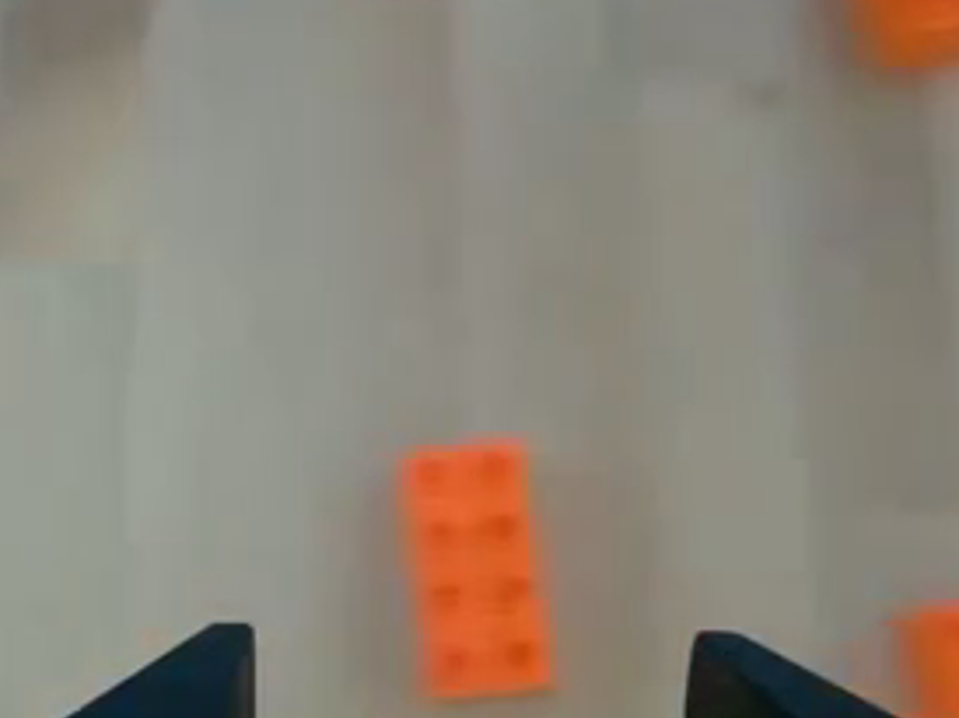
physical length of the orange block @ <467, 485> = 6.3 cm
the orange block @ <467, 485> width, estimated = 3.1 cm
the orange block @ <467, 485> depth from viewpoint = 29.4 cm
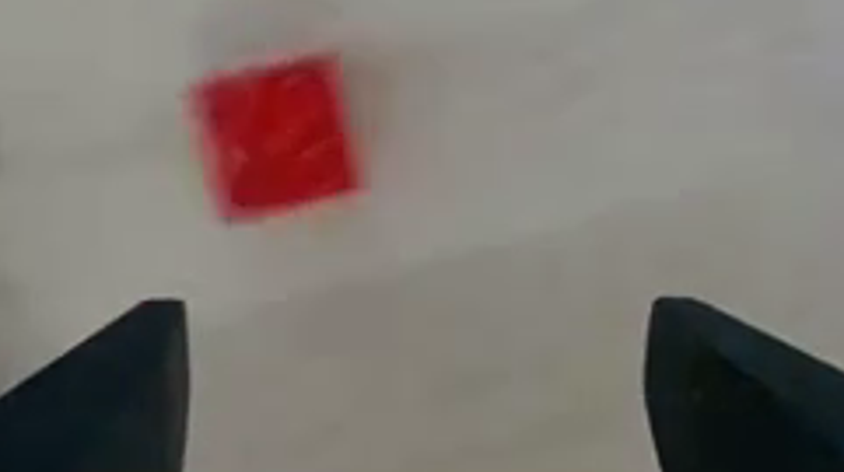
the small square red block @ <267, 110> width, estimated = 3.1 cm
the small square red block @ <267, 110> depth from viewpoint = 24.2 cm
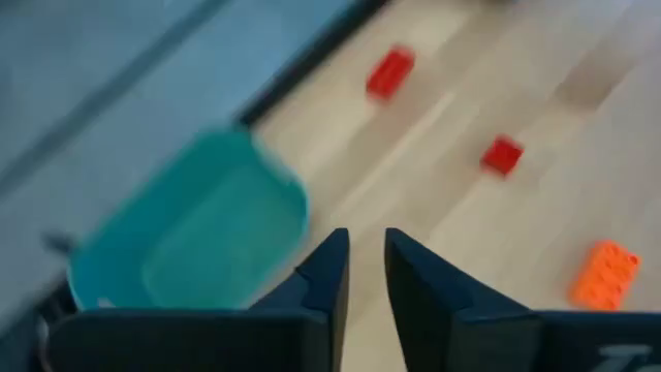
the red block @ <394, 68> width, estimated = 3.5 cm
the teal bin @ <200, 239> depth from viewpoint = 37.2 cm
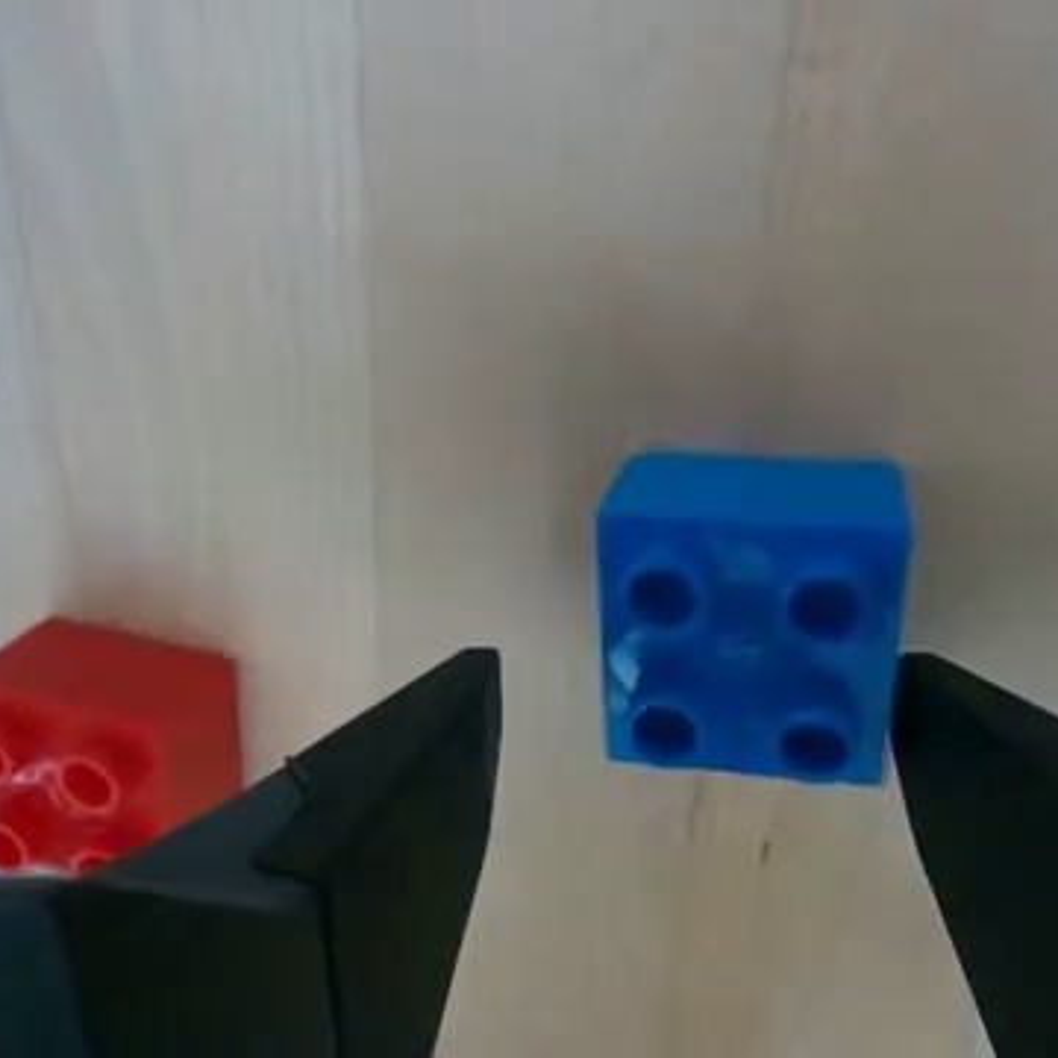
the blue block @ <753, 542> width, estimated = 3.0 cm
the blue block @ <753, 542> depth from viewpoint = 9.5 cm
